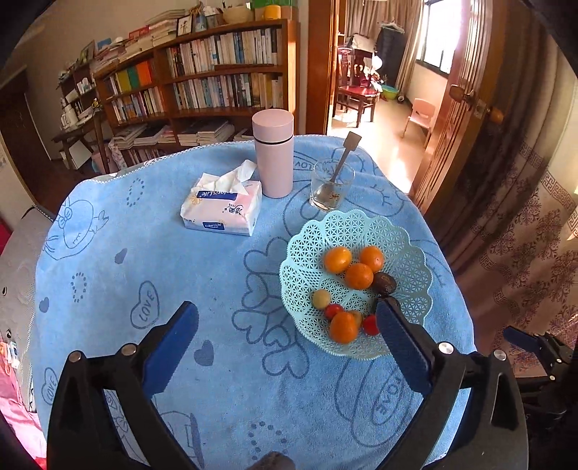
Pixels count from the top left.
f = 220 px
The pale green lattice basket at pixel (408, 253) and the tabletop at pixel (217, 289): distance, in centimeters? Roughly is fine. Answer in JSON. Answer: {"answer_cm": 30}
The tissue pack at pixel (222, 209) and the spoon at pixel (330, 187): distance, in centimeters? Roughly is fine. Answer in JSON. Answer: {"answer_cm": 18}
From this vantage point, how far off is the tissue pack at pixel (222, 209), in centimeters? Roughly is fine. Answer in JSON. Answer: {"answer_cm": 34}
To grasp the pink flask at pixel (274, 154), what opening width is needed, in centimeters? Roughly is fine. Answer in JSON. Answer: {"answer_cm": 6}
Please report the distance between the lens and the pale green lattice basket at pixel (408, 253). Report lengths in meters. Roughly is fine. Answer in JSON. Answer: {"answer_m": 0.31}
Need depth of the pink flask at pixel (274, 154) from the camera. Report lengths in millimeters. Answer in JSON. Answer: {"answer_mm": 334}
